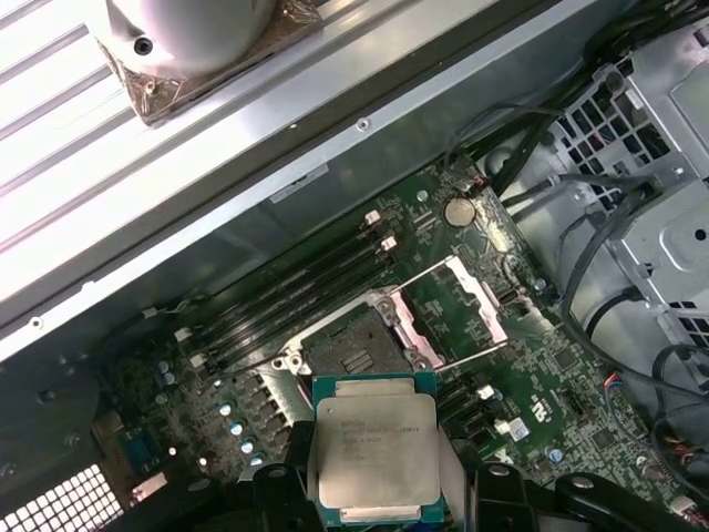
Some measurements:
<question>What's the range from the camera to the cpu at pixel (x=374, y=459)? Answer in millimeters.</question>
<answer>About 153 mm</answer>
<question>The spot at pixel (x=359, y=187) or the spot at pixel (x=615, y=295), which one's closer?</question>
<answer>The spot at pixel (x=359, y=187)</answer>
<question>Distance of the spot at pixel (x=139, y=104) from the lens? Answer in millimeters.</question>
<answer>About 331 mm</answer>
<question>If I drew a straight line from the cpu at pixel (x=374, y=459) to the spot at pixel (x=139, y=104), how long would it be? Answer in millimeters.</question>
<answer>About 312 mm</answer>
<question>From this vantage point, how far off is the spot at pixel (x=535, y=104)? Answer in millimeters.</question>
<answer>About 298 mm</answer>
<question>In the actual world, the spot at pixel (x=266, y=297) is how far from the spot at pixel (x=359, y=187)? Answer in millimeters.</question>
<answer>About 100 mm</answer>
